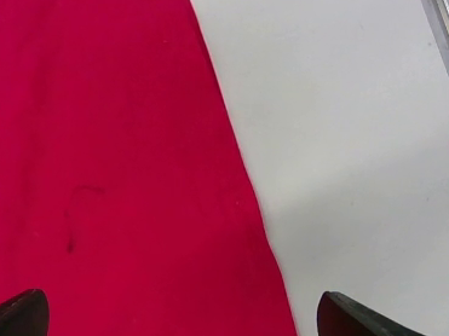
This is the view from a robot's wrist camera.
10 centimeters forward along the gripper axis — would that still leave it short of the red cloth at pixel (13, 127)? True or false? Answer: True
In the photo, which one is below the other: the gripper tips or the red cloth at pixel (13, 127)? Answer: The gripper tips
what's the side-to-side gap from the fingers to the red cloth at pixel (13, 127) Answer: Left 0.120 meters
